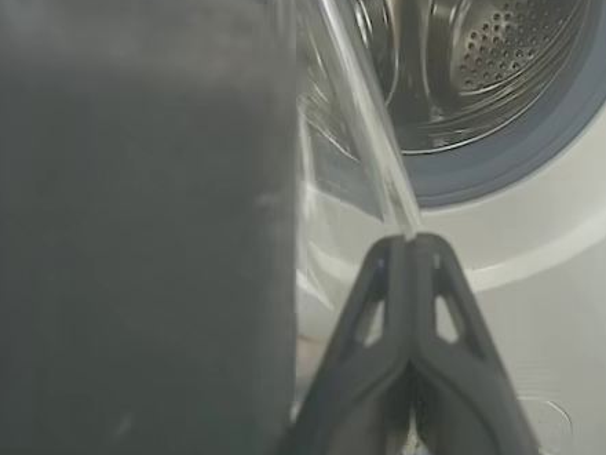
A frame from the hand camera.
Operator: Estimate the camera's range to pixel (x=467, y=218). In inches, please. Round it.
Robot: Approximately 22 inches.
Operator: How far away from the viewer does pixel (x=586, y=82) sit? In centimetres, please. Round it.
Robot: Approximately 47 centimetres.
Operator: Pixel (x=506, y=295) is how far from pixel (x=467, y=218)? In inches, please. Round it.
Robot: Approximately 3 inches.
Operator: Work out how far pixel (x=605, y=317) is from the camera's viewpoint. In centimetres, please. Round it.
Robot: Approximately 56 centimetres.
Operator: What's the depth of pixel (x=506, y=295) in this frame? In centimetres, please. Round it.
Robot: Approximately 56 centimetres.
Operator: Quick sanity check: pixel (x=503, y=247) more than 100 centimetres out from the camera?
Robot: Nope.
